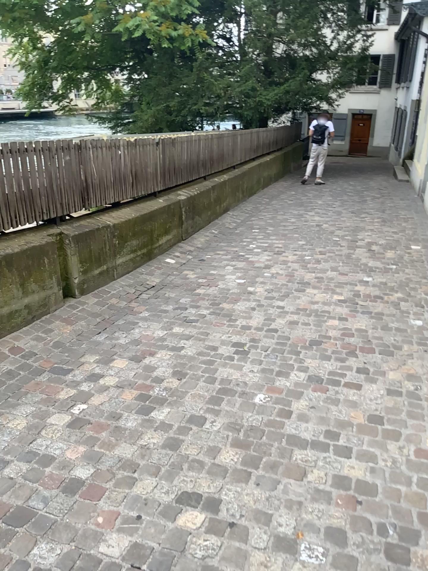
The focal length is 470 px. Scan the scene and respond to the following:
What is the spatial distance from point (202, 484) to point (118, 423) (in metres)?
0.60

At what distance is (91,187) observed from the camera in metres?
4.07

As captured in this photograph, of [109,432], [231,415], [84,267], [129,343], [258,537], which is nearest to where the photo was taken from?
[258,537]

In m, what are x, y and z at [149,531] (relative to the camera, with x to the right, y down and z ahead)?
(-0.23, 0.92, 1.73)

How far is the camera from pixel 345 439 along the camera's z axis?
2.24m

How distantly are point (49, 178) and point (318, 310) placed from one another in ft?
7.71

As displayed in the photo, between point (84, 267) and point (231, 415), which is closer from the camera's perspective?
point (231, 415)

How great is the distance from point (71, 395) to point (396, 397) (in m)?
1.79

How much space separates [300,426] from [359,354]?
954mm

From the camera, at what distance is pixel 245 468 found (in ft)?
6.75

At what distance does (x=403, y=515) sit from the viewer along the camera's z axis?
5.89 feet

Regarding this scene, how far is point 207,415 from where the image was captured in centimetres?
245

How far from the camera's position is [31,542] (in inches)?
66.5

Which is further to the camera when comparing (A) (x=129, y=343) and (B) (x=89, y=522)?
(A) (x=129, y=343)

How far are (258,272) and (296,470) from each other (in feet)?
9.84

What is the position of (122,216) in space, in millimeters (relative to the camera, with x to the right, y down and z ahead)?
(-847, -588, 4430)

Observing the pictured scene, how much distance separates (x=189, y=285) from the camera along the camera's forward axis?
14.6ft

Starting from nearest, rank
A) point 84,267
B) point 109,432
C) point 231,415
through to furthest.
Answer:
point 109,432, point 231,415, point 84,267

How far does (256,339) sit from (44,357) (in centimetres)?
142

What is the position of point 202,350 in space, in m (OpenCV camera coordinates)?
(-0.07, 0.47, 3.16)

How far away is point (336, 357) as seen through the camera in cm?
308

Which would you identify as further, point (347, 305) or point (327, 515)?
point (347, 305)

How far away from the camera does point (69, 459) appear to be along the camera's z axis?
6.93 ft
